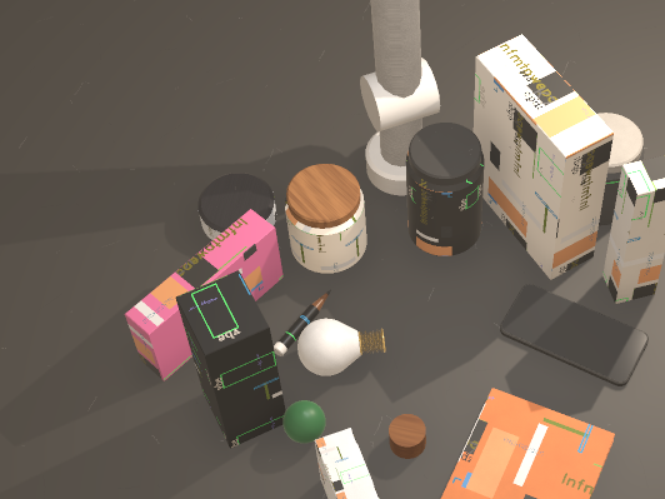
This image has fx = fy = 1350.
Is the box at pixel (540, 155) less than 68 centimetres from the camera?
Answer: no
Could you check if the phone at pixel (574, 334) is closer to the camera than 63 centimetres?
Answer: no
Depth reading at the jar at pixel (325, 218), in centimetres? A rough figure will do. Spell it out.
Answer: one hundred forty centimetres
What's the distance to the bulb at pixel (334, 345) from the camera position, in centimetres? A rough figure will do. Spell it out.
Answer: one hundred thirty-six centimetres
